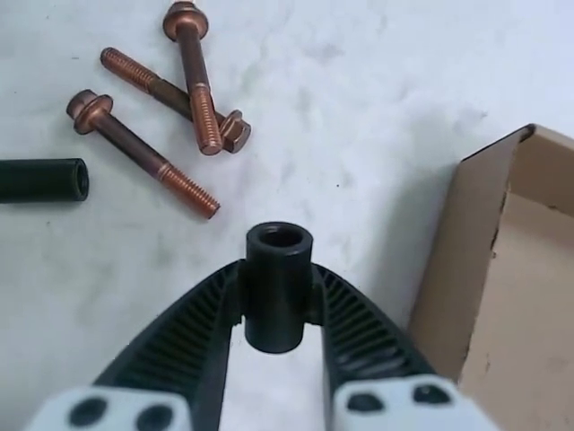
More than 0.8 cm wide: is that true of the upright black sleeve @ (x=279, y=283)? yep
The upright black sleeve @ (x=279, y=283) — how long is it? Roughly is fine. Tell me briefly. About 4 cm, I think.
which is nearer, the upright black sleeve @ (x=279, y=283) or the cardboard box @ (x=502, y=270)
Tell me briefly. The upright black sleeve.
